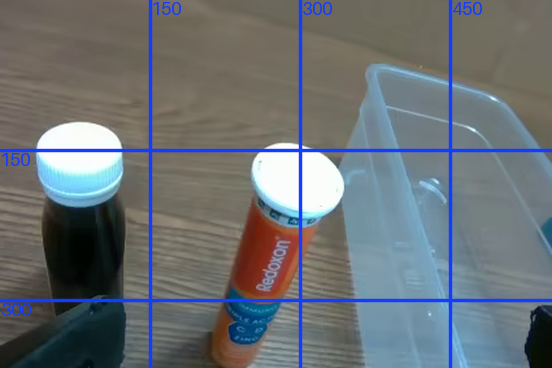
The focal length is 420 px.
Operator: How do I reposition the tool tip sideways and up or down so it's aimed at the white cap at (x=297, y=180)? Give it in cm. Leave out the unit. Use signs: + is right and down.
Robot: [-0.9, -0.4]
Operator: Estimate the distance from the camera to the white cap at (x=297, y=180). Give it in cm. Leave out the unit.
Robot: 15.0
